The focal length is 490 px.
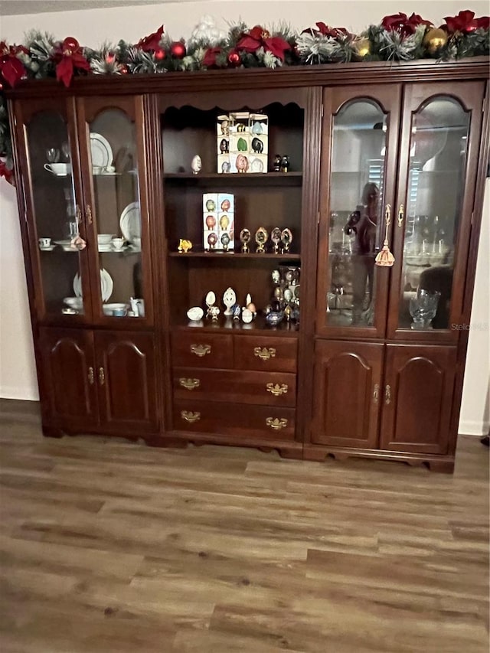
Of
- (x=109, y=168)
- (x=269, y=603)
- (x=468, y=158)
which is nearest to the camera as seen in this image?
(x=269, y=603)

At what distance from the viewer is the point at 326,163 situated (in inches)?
89.6

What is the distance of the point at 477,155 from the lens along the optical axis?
2.15m

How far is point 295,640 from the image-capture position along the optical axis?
1589mm

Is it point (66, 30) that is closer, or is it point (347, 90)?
point (347, 90)

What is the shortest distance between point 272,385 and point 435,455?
910 mm

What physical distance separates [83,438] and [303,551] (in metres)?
1.53

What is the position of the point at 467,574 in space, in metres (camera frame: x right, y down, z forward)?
(0.84, 0.94, 1.86)

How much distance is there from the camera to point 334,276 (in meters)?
2.47

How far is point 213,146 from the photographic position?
2.77 m

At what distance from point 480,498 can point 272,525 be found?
1009 mm

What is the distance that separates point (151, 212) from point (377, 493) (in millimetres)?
1770

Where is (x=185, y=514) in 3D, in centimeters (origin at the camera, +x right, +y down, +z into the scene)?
(-27, 85, 222)

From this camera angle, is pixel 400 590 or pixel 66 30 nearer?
pixel 400 590

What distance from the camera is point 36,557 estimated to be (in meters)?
1.97

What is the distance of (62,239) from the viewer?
270 centimetres

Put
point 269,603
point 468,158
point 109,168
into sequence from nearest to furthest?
point 269,603 < point 468,158 < point 109,168

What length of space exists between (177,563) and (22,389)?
2.13m

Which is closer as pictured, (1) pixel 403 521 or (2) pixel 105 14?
(1) pixel 403 521

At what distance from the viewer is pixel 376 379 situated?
2469mm

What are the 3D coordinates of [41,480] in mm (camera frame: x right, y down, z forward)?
(-1035, 783, 2502)

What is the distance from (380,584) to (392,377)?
97 centimetres

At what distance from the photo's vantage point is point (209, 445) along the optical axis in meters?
2.81
